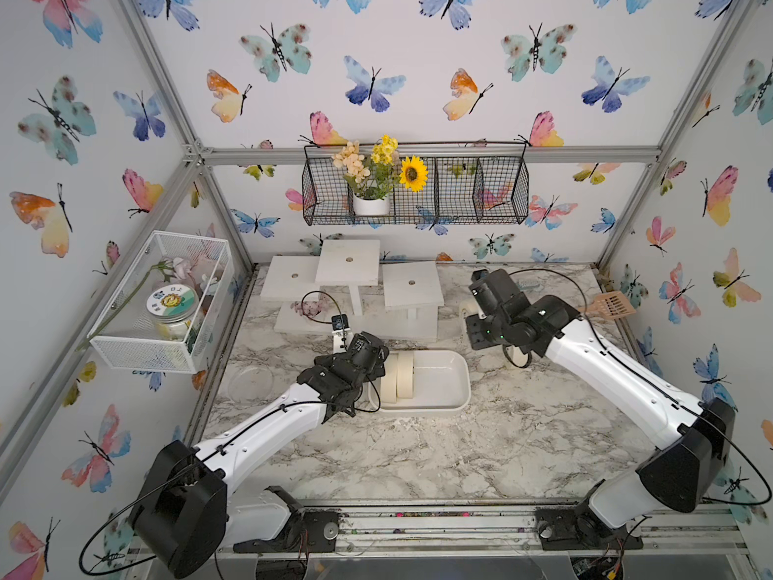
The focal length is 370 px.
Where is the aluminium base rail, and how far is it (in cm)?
(680, 532), 75.8 cm
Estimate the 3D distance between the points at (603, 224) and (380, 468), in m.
0.959
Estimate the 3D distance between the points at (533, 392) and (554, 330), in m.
0.493
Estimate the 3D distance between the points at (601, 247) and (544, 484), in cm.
77.8
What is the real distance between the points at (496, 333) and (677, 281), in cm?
60.8
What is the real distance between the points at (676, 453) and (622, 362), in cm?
11.3
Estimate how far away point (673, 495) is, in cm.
45.2
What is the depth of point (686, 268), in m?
0.918
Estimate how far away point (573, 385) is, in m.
0.964
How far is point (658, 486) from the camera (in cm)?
46.4
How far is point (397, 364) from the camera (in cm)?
87.4
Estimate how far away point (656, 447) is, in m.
0.456
